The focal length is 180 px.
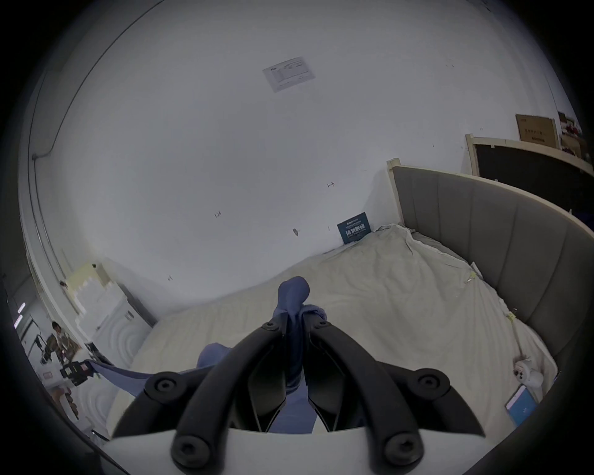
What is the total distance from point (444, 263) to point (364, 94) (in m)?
0.884

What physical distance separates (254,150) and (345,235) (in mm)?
669

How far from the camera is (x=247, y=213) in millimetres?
906

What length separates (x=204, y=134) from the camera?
72.6 centimetres

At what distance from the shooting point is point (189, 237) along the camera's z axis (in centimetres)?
93.7

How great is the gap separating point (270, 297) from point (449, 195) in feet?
2.864

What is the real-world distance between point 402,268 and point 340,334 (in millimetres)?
632

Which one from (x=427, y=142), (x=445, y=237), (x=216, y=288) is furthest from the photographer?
(x=216, y=288)

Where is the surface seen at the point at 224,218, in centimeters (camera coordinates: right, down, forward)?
(-39.9, -10.9, 90.8)

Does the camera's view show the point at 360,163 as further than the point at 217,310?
No

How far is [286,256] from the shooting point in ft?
3.322

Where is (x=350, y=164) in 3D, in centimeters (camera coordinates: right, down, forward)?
(27.6, -38.3, 83.1)

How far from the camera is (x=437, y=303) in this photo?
38.7cm

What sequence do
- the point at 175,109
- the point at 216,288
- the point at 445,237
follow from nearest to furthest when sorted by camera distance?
the point at 445,237 → the point at 175,109 → the point at 216,288

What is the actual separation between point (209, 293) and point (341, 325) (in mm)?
956

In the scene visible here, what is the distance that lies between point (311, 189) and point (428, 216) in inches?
22.47

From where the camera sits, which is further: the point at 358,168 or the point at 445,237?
the point at 358,168

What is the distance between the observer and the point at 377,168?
33.13 inches

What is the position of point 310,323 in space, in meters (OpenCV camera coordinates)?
(0.007, 0.047, 0.090)

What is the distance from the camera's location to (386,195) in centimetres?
90.2

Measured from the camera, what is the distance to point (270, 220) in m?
0.927

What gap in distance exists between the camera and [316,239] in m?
0.984

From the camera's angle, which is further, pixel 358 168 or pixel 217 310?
pixel 217 310
